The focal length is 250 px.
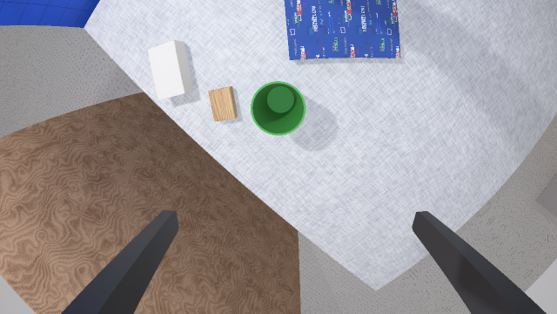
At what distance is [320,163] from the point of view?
1.657ft

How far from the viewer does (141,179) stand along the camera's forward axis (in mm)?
721

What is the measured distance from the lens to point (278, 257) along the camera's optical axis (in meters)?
1.00

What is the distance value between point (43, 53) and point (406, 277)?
3.48m

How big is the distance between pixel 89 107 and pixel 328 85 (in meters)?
0.83

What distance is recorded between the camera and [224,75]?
45.0 cm

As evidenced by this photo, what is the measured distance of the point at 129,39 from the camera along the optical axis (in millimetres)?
424

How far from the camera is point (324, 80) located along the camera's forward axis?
17.57 inches

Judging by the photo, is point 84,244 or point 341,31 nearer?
point 341,31

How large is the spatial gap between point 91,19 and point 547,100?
126.7 centimetres

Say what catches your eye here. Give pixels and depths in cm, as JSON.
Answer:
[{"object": "block", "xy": [223, 104], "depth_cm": 44.5}, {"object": "box", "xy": [171, 69], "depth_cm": 40.1}, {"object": "book", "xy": [342, 29], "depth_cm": 38.6}, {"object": "cup", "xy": [278, 108], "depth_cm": 46.5}]

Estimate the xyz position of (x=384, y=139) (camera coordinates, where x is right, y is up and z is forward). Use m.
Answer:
(0.220, 0.037, 0.480)

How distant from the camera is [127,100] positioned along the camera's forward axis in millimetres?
932

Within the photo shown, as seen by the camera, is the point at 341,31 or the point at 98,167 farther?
the point at 98,167

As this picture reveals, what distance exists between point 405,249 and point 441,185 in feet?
0.68

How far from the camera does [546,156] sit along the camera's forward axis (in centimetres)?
128.0

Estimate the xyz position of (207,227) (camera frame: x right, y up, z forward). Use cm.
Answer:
(-24.9, -24.6, 81.8)
